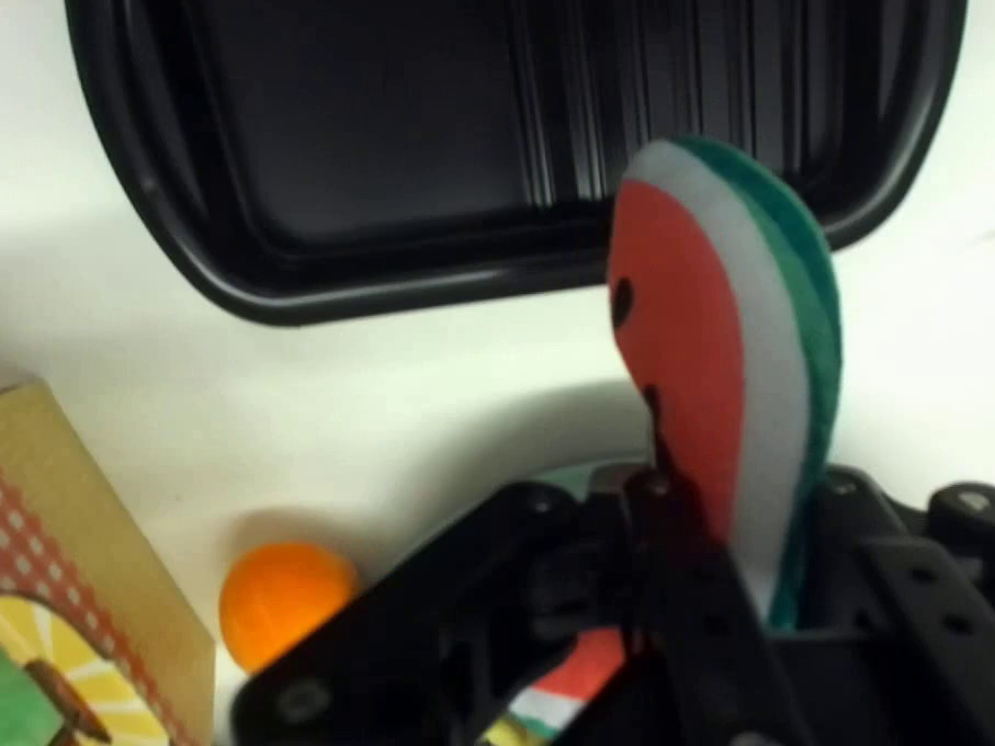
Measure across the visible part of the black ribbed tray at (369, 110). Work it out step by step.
Real size ≈ 24.9 cm
Opposite edges: (101, 141), (931, 141)
Size in pixels = 931 − 101 = 830 px
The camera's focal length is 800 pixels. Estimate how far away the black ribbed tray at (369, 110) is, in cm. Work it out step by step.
Distance from the camera = focal length × real size / size in pixels = 800 × 24.9 / 830 = 24.0 cm
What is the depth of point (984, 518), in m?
0.116
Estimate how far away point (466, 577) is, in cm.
10.4
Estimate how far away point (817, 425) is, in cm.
12.3
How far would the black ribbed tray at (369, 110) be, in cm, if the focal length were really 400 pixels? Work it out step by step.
Distance from the camera = focal length × real size / size in pixels = 400 × 24.9 / 830 = 12.0 cm
